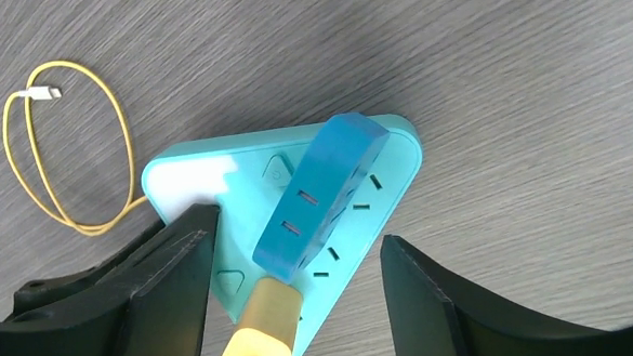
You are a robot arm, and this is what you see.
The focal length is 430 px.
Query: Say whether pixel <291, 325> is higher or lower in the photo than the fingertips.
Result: Lower.
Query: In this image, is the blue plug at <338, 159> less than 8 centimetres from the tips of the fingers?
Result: Yes
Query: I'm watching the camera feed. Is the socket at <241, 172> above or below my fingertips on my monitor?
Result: Above.
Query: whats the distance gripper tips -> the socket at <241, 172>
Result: About 59 millimetres.
